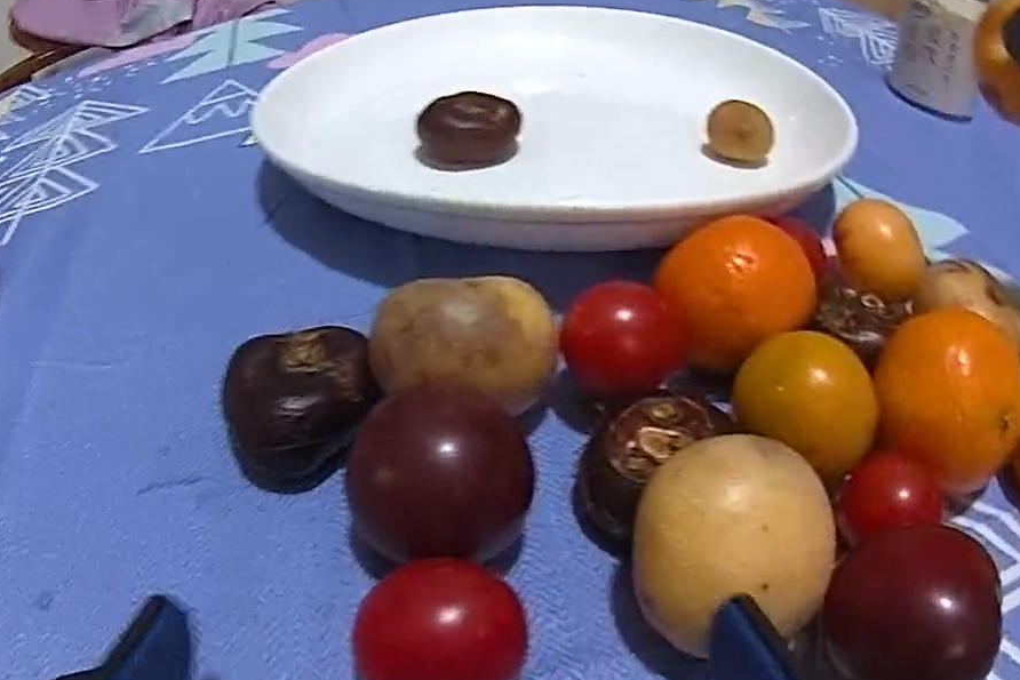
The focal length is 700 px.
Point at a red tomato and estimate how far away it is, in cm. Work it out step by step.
Pixel: (443, 631)
Edges: (352, 641), (526, 641)
Size in pixels = 526 − 352 = 174 px
Real size ≈ 3.1 cm
Distance = focal length × real size / size in pixels = 700 × 3.1 / 174 = 12.5 cm
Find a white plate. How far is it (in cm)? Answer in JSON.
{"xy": [614, 94], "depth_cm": 32.7}
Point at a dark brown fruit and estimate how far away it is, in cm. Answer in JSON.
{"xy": [302, 393], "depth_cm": 17.0}
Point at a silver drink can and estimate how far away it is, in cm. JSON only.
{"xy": [931, 69], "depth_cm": 32.7}
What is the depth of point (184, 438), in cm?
18.7
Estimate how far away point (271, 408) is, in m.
0.168
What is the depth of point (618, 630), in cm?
14.2
